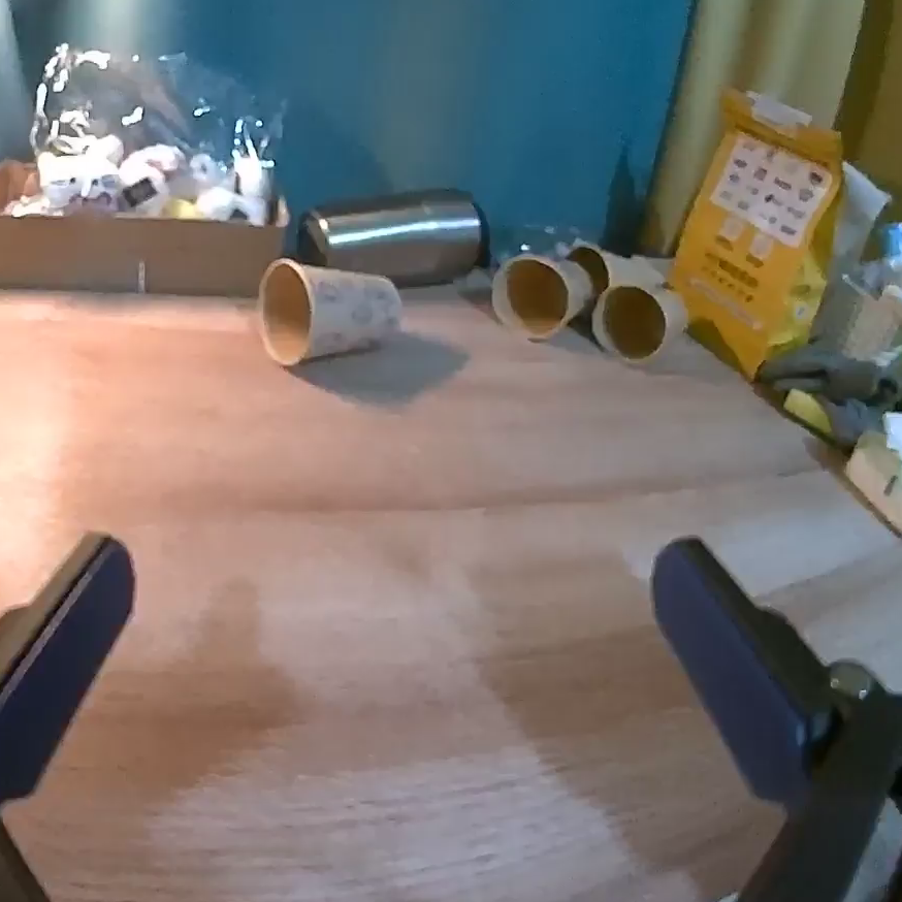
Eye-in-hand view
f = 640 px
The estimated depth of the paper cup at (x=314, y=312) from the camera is 39.9 cm.
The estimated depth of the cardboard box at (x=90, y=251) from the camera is 44.2 cm.
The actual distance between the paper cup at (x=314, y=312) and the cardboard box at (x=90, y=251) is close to 19.4 cm.
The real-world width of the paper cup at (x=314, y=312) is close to 5.7 cm.
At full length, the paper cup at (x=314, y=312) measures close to 10.1 cm.
